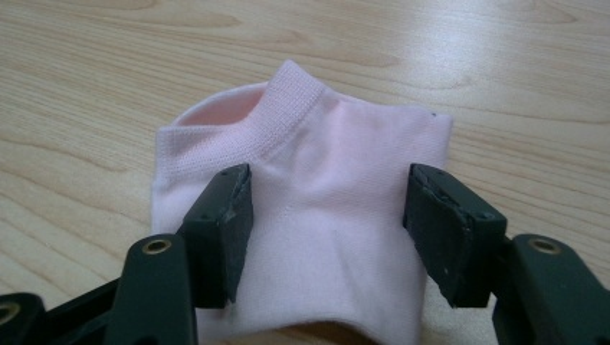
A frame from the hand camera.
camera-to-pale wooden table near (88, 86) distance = 14.1 cm
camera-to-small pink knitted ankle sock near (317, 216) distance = 9.5 cm
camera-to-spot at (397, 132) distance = 10.4 cm
